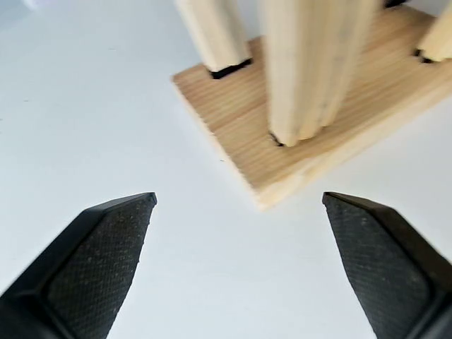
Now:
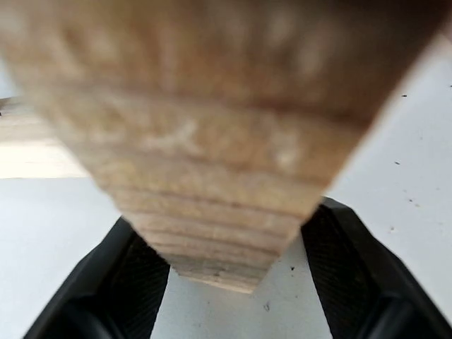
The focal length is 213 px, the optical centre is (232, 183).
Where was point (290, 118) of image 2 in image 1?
out of view
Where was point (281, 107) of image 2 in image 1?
out of view
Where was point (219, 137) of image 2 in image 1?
out of view
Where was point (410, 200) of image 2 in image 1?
out of view
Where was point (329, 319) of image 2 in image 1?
on the gripper
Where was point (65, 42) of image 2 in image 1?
out of view
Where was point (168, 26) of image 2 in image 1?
out of view
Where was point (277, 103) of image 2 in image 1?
out of view
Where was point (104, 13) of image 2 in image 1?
out of view
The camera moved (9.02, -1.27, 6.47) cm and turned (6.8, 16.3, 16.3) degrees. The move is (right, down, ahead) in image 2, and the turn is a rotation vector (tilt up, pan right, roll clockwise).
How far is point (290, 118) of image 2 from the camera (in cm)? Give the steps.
In image 1: out of view, so can't triangulate
Depth by eye: about 2.7 cm
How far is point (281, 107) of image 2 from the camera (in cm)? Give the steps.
In image 1: out of view, so can't triangulate
Depth by eye: about 2.7 cm
